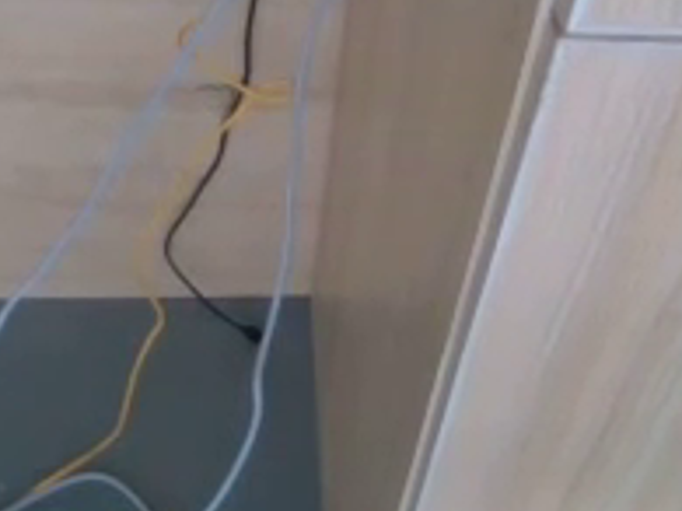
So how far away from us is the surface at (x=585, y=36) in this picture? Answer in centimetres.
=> Depth: 44.0 cm.
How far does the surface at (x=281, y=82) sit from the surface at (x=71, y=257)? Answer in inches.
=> I'd say 12.4 in.
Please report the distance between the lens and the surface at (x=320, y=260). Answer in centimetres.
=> Somewhere near 112.4 cm.
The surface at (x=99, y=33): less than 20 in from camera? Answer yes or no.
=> No
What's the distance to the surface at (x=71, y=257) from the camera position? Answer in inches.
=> It's 46.2 in away.
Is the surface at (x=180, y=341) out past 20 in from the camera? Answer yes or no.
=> Yes
